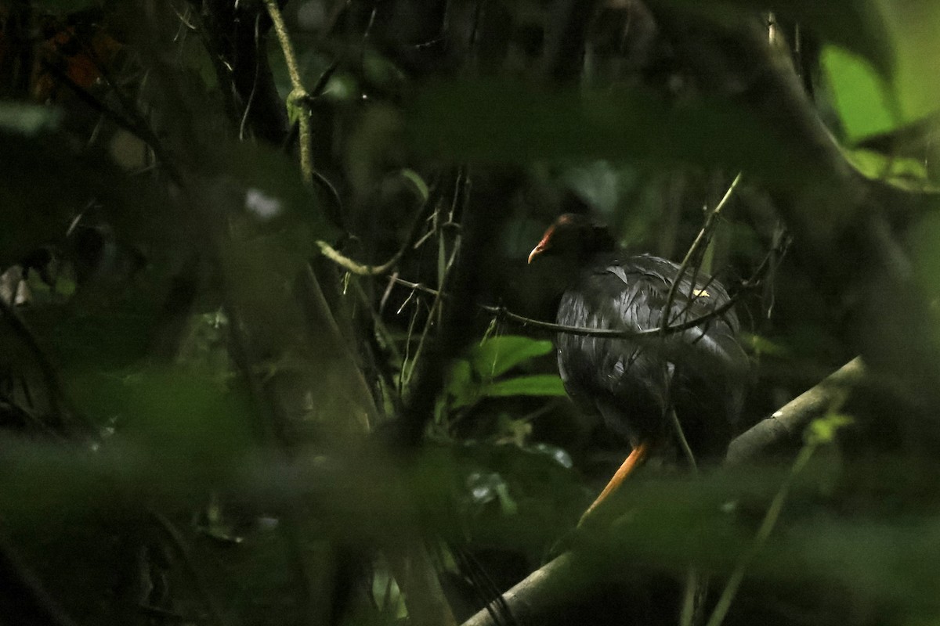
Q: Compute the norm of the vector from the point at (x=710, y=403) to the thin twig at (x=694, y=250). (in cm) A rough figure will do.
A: 33
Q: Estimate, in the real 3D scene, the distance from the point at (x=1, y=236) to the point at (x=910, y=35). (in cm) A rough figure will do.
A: 47
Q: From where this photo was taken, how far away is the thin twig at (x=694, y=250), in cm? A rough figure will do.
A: 104
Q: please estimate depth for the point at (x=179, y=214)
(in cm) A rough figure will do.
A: 74
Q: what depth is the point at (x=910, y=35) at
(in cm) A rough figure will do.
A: 63
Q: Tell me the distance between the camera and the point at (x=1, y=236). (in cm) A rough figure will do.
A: 70
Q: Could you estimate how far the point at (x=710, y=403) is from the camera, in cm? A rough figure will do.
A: 134
